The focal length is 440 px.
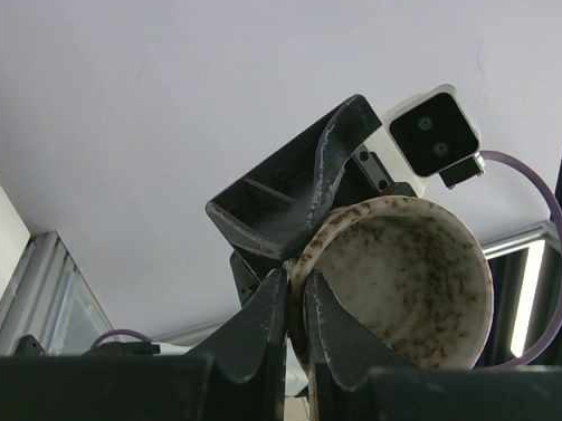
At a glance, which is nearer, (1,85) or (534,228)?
(1,85)

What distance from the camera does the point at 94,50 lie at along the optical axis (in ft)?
1.884

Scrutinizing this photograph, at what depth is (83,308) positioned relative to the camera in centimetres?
71.8

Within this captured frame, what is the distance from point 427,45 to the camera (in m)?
0.665

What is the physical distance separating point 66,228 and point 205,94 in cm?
30.9

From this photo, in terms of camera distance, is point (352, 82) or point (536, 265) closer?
point (352, 82)

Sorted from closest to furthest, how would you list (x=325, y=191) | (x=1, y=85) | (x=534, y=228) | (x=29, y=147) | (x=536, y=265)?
(x=325, y=191)
(x=1, y=85)
(x=29, y=147)
(x=534, y=228)
(x=536, y=265)

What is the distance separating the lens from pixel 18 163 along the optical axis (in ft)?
2.054

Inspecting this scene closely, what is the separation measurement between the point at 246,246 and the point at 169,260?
622 mm

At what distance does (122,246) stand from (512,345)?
342.1 centimetres

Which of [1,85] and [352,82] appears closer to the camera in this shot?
[1,85]

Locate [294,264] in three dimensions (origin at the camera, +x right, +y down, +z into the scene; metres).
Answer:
(0.004, 0.017, 0.135)

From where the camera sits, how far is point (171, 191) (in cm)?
70.1

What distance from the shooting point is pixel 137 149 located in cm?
65.4

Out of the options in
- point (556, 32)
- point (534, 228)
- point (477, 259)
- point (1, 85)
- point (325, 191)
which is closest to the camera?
point (477, 259)

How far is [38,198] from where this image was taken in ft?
2.162

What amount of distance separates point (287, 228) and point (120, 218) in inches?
24.14

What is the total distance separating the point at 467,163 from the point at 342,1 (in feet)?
1.436

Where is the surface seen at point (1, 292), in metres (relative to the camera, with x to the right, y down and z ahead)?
(-0.324, 0.095, 0.508)

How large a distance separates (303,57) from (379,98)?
14.4 cm

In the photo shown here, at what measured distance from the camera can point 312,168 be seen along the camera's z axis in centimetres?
21.6

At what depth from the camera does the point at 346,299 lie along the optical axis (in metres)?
0.171

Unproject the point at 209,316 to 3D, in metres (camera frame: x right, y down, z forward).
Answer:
(-0.140, 0.209, 0.856)
